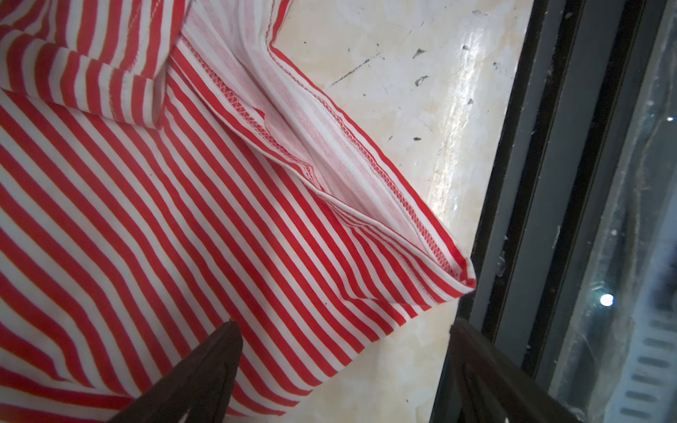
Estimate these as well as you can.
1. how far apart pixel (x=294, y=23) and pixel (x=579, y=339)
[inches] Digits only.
9.7
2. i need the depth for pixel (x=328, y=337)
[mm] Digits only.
150
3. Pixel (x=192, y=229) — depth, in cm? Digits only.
14.4
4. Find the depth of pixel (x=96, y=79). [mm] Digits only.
123
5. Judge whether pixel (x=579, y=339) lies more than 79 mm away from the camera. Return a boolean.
true
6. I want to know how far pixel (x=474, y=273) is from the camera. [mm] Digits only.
140
